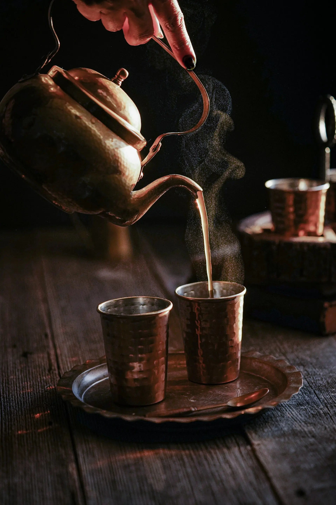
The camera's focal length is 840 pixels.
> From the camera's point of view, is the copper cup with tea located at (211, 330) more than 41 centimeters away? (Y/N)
Y
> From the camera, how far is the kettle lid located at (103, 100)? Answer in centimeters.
That's 75.5 centimeters.
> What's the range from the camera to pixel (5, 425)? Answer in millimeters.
Depth: 798 millimeters.
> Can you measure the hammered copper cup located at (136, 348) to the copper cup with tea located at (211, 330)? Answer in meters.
About 0.090 meters, straight-line.
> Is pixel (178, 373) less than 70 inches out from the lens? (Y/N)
Y
